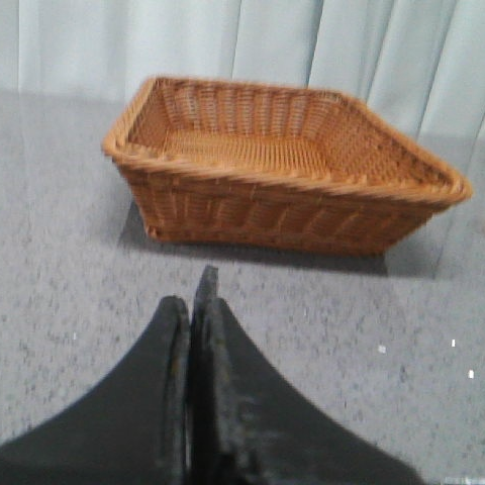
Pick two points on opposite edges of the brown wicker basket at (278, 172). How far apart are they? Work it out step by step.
Real span ≈ 23.3 cm
Edges: (105, 154), (468, 181)
Span in pixels = √((468 − 105)² + (181 − 154)²) = 364 px
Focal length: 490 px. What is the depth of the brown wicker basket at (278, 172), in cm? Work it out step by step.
Distance = focal length × real span / span in pixels = 490 × 23.3 / 364 = 31.4 cm
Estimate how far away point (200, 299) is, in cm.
11.3
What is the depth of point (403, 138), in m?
0.418
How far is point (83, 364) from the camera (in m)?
0.227
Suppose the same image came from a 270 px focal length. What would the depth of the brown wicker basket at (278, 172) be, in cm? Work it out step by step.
Distance = focal length × real span / span in pixels = 270 × 23.3 / 364 = 17.3 cm
